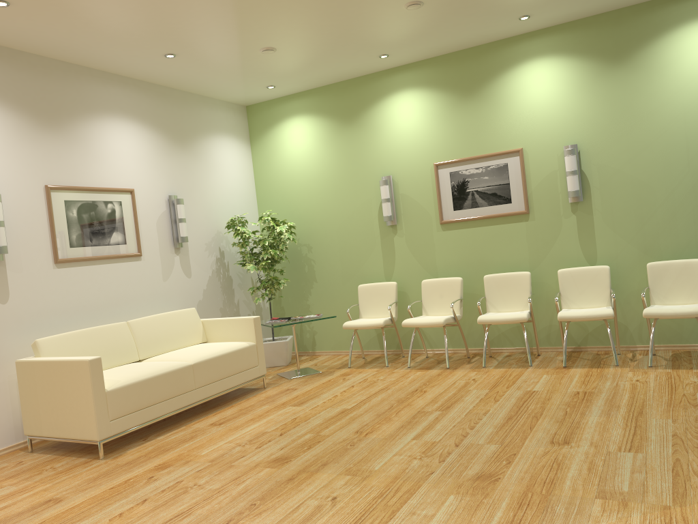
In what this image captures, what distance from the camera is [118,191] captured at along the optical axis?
6.04m

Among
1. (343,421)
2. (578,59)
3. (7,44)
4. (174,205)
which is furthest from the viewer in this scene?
(174,205)

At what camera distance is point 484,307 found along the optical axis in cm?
672

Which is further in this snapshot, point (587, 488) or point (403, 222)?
point (403, 222)

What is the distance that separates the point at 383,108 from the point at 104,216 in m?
3.34

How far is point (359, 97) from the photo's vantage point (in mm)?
7249

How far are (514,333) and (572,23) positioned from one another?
10.6 ft

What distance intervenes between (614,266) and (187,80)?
194 inches

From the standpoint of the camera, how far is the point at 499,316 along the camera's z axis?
5958 millimetres

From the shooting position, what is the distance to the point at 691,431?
3665 millimetres

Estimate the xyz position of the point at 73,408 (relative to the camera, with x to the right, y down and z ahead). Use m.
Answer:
(-2.04, 1.08, 4.48)

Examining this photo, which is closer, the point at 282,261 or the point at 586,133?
the point at 586,133

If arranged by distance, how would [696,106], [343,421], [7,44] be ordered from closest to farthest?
[343,421]
[7,44]
[696,106]

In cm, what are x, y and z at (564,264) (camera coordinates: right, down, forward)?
(224, 2, 629)

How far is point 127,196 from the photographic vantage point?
615 cm

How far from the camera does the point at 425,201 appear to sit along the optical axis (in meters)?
6.96

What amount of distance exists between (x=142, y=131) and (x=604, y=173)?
478 centimetres

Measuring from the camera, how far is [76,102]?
5.71 meters

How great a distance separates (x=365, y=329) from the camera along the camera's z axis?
293 inches

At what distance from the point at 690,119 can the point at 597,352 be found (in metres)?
2.40

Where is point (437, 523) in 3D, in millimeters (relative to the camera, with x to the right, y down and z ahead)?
(419, 1231, 2846)

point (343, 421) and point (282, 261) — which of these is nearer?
point (343, 421)

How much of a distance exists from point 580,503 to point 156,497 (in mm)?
2354
